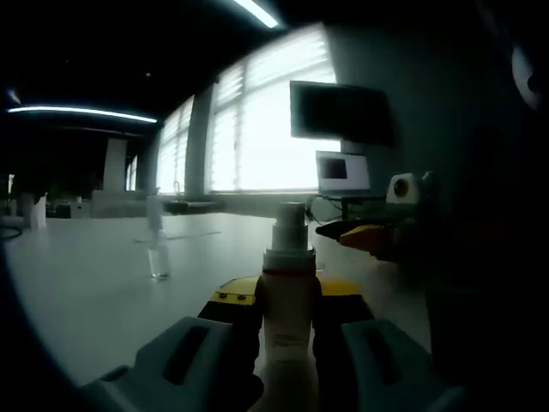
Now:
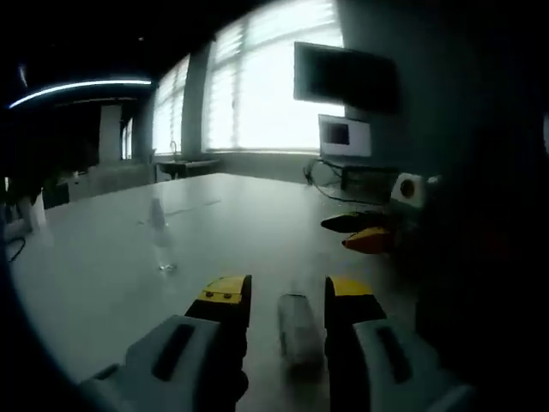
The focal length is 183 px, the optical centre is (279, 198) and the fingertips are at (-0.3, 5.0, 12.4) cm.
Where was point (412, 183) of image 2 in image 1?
[405, 182]
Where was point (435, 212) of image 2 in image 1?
[428, 211]
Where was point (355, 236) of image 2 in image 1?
[349, 232]
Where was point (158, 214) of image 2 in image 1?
[156, 218]
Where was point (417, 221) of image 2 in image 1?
[412, 216]
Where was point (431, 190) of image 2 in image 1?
[424, 186]
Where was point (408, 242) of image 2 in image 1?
[405, 238]
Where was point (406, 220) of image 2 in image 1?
[402, 219]
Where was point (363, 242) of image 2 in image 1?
[358, 238]
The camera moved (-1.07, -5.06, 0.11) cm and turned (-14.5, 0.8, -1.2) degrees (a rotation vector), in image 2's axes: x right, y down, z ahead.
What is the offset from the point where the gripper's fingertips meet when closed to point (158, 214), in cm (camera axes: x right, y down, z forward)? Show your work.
In image 1: (156, 218)
Lens distortion: large, but it has little effect on this depth
With the camera's turn undone = (156, 218) rotated by (14.5, -0.8, 1.2) degrees = (152, 169)
Disparity in y = 169 − 214 = -45 px
Pixels from centre = 169 − 198 = -29 px
Depth = (focal length × move down − pixels from centre × move ahead) ÷ disparity = (183 × (-5.06) − (-29) × 0.11) ÷ (-45) = (-925.98 − (-3.19)) ÷ (-45) = -922.79 ÷ (-45) = 20.5 cm
Right of the camera ≈ -16.3 cm
Down from the camera ≈ 2.1 cm
From the fingertips = (right, down, depth) − fingertips = (-16.3, 2.1, 20.5) − (-0.3, 5.0, 12.4) = (-16.0, -2.9, 8.1) cm
Between the fingers? no
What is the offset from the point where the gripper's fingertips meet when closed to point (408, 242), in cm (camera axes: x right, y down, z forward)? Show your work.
In image 1: (405, 238)
Lens distortion: large, but it has little effect on this depth
With the camera's turn undone = (405, 238) rotated by (14.5, -0.8, 1.2) degrees = (398, 193)
Disparity in y = 193 − 242 = -49 px
Pixels from centre = 193 − 198 = -5 px
Depth = (focal length × move down − pixels from centre × move ahead) ÷ disparity = (183 × (-5.06) − (-5) × 0.11) ÷ (-49) = (-925.98 − (-0.55)) ÷ (-49) = -925.43 ÷ (-49) = 18.9 cm
Right of the camera ≈ 16.8 cm
Down from the camera ≈ 5.7 cm
From the fingertips = (right, down, depth) − fingertips = (16.8, 5.7, 18.9) − (-0.3, 5.0, 12.4) = (17.1, 0.7, 6.5) cm
Between the fingers? no
